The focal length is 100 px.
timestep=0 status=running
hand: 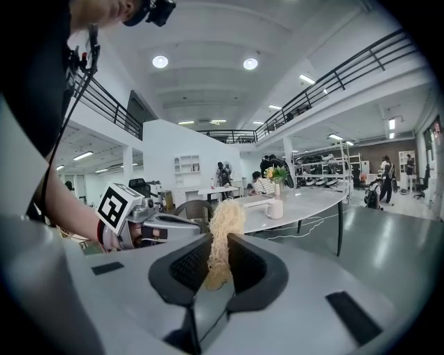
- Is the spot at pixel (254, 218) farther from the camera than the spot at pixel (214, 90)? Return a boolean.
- false
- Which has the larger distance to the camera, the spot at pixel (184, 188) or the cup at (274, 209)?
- the spot at pixel (184, 188)
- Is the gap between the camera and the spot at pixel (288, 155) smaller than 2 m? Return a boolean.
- false
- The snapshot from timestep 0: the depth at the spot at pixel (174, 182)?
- 3.58 m
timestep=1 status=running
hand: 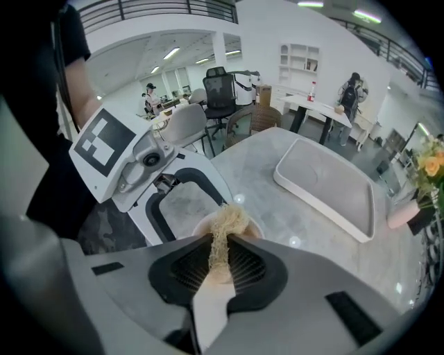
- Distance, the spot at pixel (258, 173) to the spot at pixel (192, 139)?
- 0.85 m
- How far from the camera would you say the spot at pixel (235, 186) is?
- 0.25 m
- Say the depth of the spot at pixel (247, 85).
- 1.84 m
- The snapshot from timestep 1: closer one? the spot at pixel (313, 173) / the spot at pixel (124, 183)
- the spot at pixel (124, 183)
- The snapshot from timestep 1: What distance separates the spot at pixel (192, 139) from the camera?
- 0.93 m
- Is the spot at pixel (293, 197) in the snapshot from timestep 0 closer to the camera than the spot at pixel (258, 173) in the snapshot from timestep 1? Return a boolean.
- false
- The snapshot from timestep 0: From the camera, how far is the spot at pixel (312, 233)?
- 1.19 m
